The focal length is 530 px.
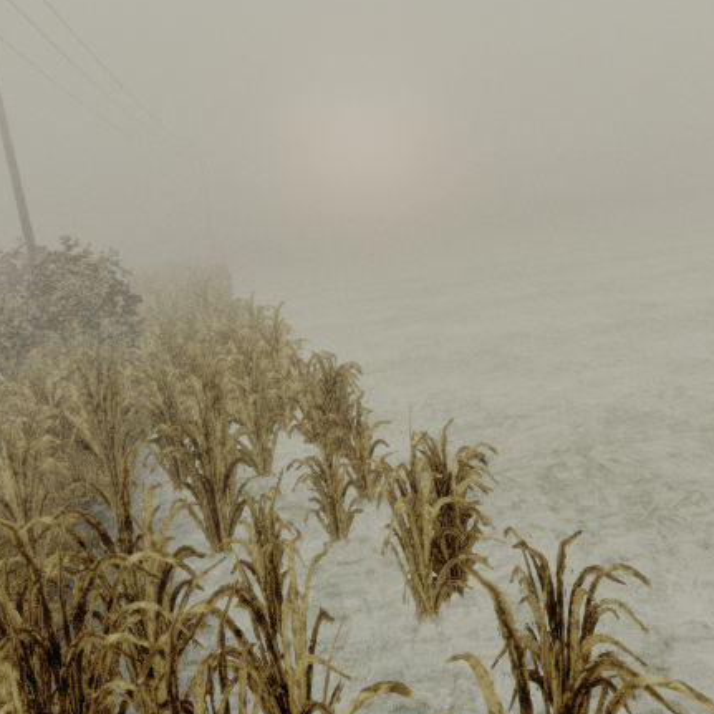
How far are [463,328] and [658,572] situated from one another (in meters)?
9.91

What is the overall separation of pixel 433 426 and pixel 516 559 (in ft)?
10.8

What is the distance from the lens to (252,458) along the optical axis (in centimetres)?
720

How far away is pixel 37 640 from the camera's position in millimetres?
2605

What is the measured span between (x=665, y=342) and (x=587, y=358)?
1709mm

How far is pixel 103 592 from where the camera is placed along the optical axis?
3.65 metres

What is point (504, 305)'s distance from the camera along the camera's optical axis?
52.2ft

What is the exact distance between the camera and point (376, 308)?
1918cm

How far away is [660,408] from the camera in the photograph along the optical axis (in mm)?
7222

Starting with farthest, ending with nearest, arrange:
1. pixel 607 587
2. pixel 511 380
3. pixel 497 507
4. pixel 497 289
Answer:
pixel 497 289 → pixel 511 380 → pixel 497 507 → pixel 607 587

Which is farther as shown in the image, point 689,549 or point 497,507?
point 497,507

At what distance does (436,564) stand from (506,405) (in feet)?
14.4

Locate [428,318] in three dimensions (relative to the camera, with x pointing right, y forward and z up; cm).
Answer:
(223, 1593, 121)

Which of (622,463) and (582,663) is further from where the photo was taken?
(622,463)

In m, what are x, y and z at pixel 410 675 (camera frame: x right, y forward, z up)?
(0.41, 4.00, -2.24)

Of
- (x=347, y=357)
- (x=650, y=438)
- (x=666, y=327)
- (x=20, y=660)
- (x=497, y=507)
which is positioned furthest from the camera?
(x=347, y=357)

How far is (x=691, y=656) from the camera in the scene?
11.8 feet

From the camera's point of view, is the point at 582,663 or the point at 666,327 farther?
the point at 666,327

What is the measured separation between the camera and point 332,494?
5.37 meters

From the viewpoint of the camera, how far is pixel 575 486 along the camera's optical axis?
5.81 metres

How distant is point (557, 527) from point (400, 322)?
11344mm

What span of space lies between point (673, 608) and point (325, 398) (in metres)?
4.33
